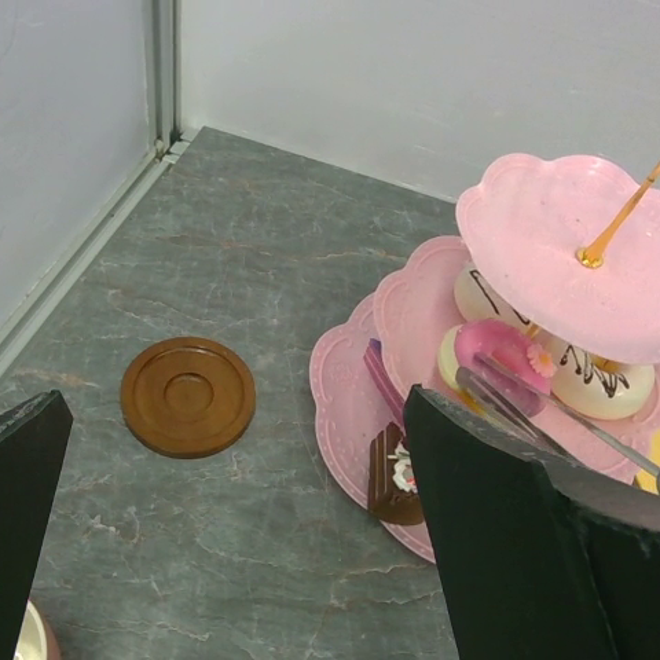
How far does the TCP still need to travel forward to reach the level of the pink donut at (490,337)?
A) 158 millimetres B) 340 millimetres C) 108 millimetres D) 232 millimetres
A
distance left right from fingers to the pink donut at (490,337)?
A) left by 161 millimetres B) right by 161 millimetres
B
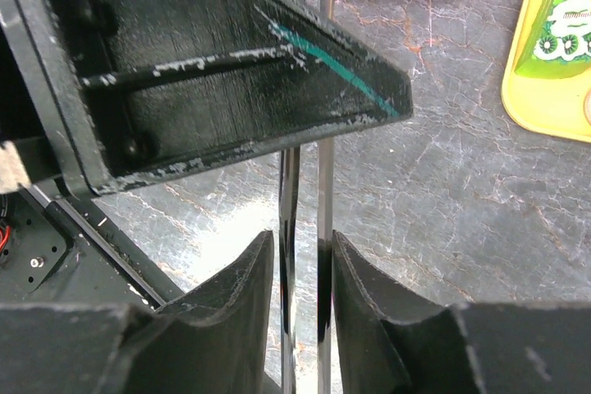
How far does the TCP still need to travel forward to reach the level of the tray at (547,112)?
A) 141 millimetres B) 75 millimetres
A
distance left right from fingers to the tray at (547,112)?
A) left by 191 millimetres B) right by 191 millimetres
B
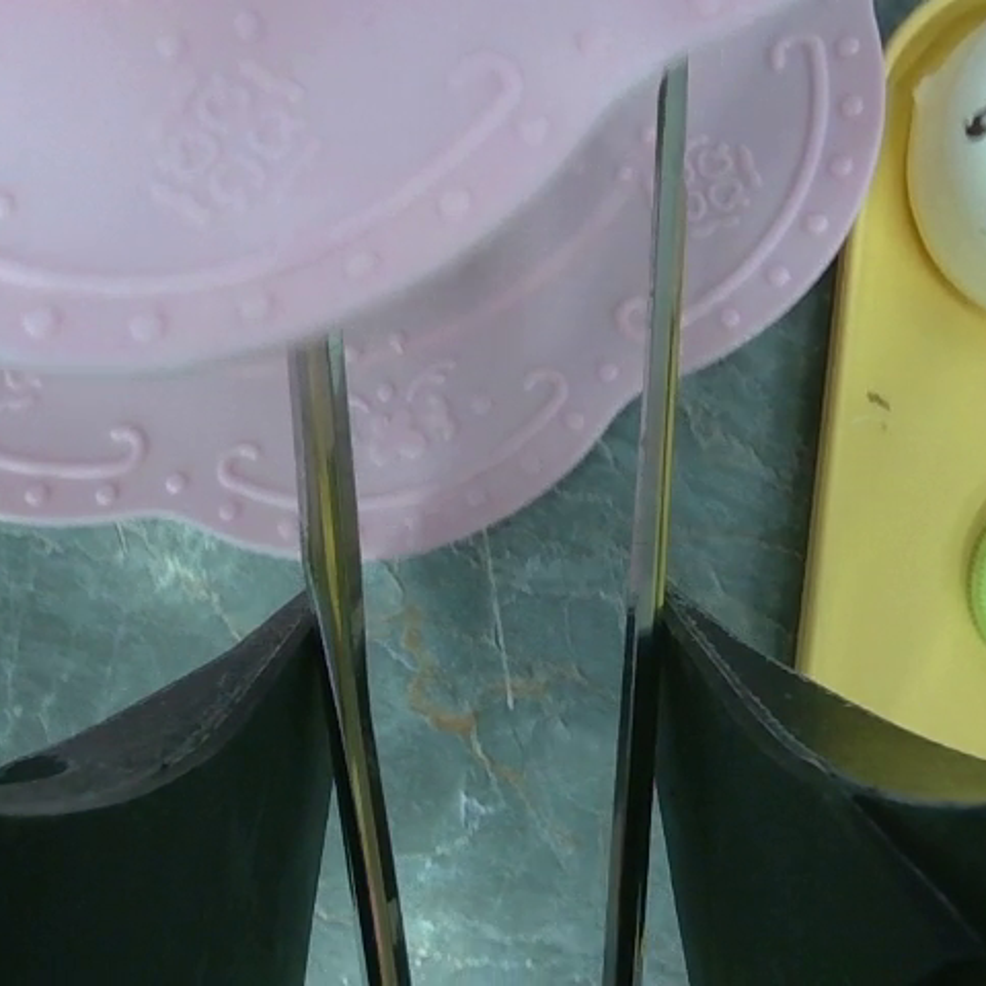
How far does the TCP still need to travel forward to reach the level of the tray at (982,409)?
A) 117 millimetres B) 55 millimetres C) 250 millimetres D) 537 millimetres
B
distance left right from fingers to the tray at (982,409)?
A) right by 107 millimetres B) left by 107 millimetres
A
